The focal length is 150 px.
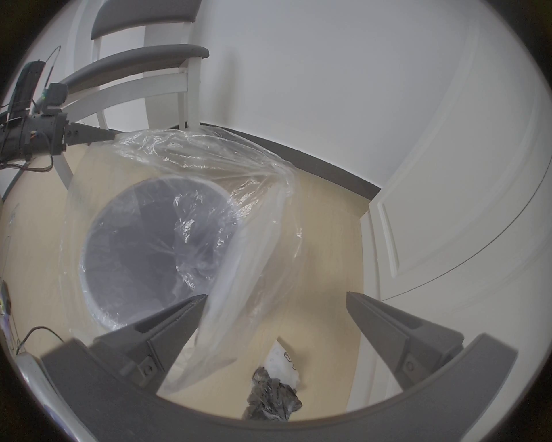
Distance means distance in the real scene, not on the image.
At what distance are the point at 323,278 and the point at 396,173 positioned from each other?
44.0 centimetres

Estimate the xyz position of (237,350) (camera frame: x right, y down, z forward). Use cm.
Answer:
(-8.7, 28.3, 25.6)

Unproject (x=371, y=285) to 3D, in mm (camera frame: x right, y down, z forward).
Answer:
(288, 194, 383)

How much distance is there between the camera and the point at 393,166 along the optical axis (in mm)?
586

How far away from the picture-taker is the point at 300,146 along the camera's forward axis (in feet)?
2.240

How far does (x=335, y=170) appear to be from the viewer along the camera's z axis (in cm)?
71.1

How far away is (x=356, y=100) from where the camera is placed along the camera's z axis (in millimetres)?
453

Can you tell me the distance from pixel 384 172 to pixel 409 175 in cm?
32.1

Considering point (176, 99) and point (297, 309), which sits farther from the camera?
point (176, 99)

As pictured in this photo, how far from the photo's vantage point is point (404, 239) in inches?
12.31

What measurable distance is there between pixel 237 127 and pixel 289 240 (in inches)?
25.49

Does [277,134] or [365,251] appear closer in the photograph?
[365,251]

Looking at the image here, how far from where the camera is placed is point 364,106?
0.461 meters

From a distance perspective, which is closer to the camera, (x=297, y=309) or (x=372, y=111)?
(x=297, y=309)

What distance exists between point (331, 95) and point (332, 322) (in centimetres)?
80.4

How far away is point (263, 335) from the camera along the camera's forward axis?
0.293 metres

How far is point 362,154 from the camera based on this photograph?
24.01 inches

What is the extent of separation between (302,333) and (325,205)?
1.612ft

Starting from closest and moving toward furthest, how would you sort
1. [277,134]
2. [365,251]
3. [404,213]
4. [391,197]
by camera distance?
1. [404,213]
2. [391,197]
3. [365,251]
4. [277,134]

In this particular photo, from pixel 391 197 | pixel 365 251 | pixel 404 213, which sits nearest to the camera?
pixel 404 213

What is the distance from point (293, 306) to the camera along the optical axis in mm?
350

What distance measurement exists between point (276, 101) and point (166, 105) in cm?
55.0

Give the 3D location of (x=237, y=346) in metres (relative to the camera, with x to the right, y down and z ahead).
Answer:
(-0.086, 0.275, 0.262)
